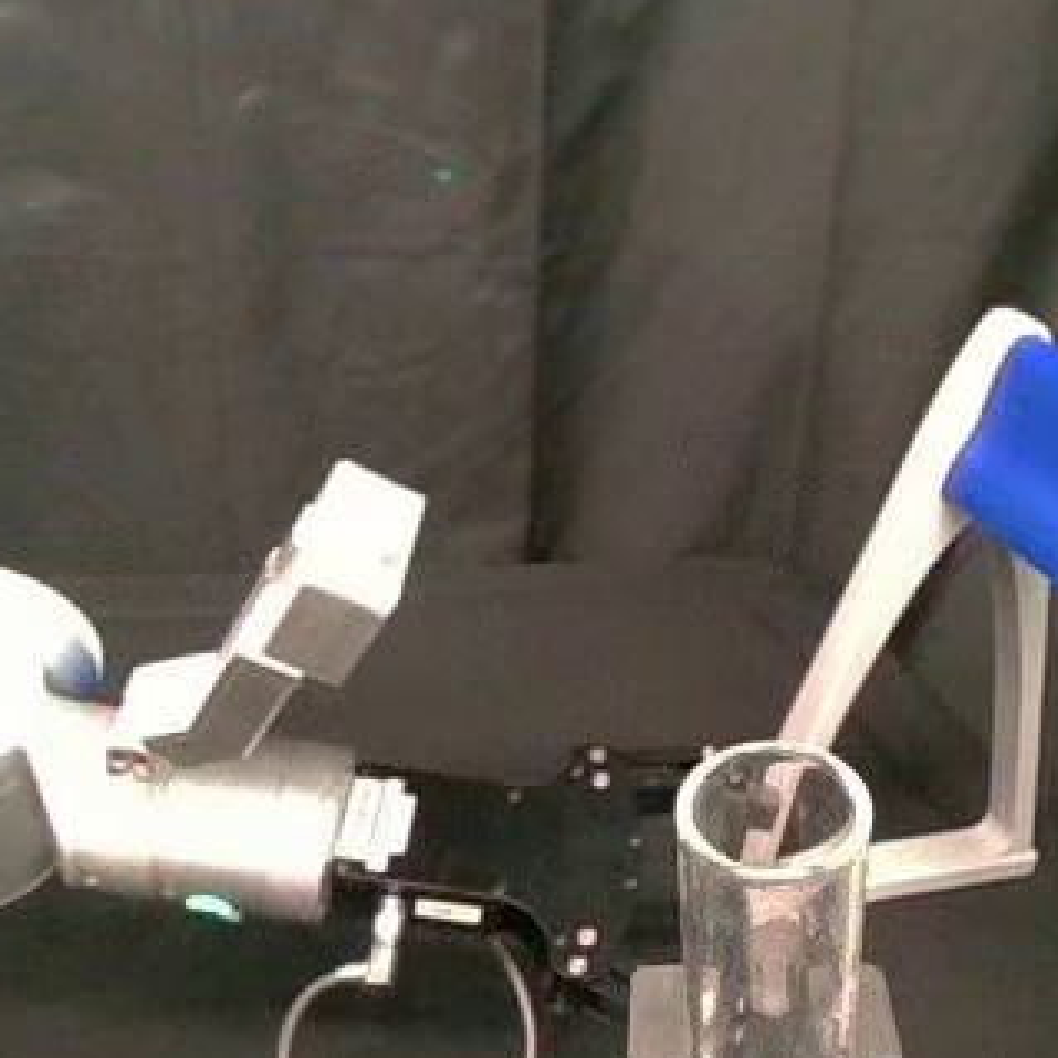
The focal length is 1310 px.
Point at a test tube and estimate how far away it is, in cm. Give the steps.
Pixel: (771, 814)
Endpoints: (691, 1008), (854, 1008)
Apparent size = 854 - 691 = 163 px
Physical size ≈ 1.9 cm
Distance = focal length · physical size / apparent size = 1310 · 1.9 / 163 = 15.3 cm
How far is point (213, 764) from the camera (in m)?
0.40
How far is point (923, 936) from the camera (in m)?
0.60
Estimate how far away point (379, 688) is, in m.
0.72
